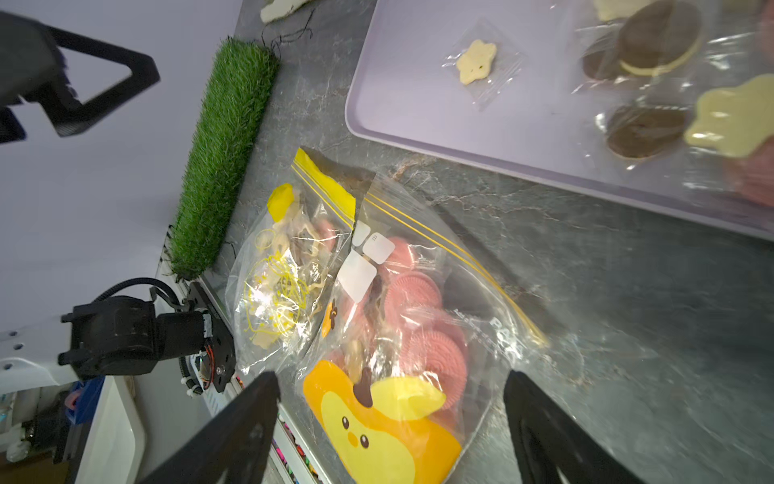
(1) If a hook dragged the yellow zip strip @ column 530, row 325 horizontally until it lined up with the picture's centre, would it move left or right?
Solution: left
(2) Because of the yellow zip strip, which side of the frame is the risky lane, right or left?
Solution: right
